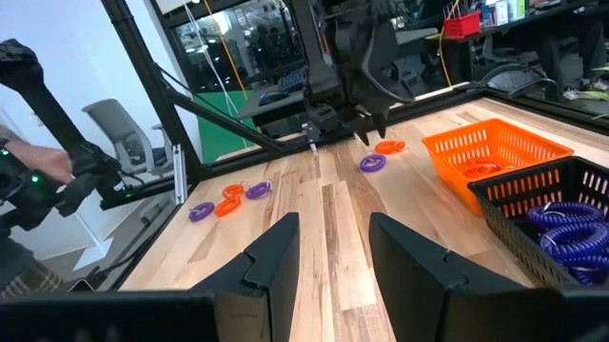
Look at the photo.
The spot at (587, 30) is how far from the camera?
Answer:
231 centimetres
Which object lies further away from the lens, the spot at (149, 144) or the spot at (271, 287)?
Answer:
The spot at (149, 144)
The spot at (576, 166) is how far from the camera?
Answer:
30 centimetres
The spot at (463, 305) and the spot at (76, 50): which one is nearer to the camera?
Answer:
The spot at (463, 305)
